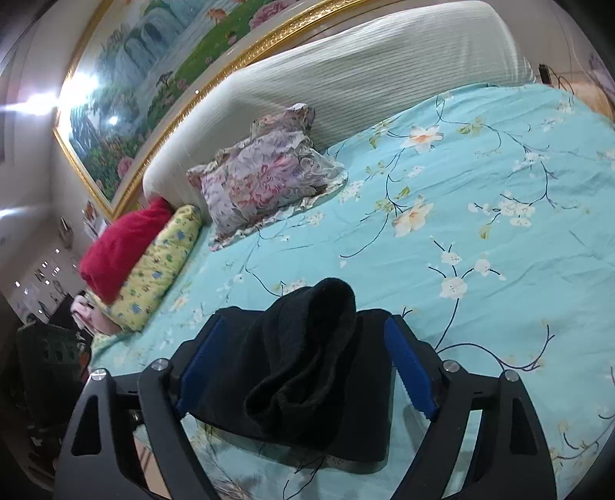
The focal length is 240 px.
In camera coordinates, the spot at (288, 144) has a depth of 525 millimeters.
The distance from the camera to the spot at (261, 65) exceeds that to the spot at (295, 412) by 392 millimeters.
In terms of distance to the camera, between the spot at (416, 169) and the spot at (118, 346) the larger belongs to the spot at (118, 346).
